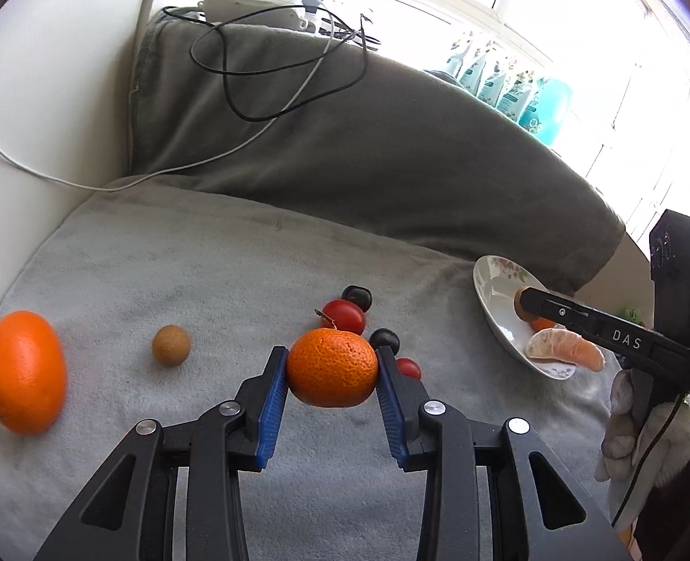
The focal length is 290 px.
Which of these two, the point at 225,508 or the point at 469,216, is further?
the point at 469,216

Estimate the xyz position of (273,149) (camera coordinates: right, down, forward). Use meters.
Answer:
(-0.079, -0.147, 0.290)

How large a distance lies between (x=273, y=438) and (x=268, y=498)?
79 millimetres

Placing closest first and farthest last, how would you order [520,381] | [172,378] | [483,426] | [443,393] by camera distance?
[483,426] < [172,378] < [443,393] < [520,381]

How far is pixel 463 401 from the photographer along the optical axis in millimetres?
203

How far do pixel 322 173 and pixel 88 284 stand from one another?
0.261m

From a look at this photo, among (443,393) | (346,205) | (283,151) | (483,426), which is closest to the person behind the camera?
(483,426)

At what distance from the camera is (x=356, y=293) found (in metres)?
0.227

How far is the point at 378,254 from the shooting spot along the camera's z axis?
0.301 meters

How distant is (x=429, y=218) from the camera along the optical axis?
0.357m

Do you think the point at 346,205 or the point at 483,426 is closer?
the point at 483,426

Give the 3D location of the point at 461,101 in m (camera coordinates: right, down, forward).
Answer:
(0.130, -0.196, 0.252)

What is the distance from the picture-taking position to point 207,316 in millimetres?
184

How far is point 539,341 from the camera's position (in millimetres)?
264

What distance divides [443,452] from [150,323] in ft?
0.626

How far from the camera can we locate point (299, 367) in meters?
0.103

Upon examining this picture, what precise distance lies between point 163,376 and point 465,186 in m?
0.364

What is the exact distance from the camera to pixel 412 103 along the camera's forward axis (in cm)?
25.6

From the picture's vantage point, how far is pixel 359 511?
0.403 feet

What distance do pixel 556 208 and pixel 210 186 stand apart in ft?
1.583

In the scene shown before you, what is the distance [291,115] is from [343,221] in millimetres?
145

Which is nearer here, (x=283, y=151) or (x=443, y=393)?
(x=443, y=393)

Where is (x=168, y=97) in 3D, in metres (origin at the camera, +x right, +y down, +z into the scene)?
(-0.192, -0.203, 0.223)
